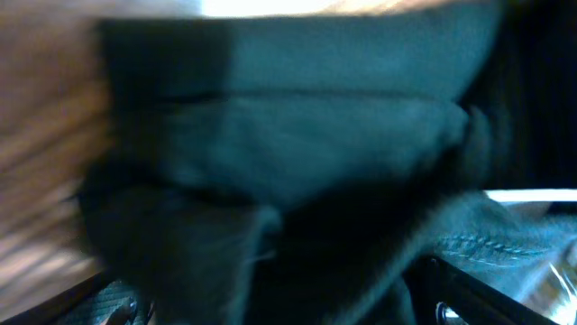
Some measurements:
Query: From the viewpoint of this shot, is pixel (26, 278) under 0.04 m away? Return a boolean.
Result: false
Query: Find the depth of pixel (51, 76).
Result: 6.4 cm
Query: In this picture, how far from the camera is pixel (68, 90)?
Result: 6.7 cm
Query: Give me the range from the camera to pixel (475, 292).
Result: 6.8 cm
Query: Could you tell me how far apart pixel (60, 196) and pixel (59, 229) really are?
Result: 1.0 cm
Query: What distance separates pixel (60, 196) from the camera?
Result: 7.4 cm
